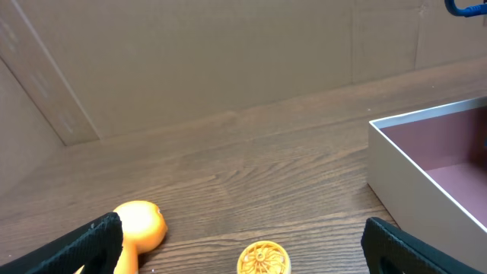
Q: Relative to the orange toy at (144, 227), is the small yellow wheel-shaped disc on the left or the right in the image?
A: Right
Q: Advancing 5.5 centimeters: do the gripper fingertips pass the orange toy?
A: No
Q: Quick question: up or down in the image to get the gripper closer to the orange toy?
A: Down
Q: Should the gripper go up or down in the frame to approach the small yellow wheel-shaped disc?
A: Down
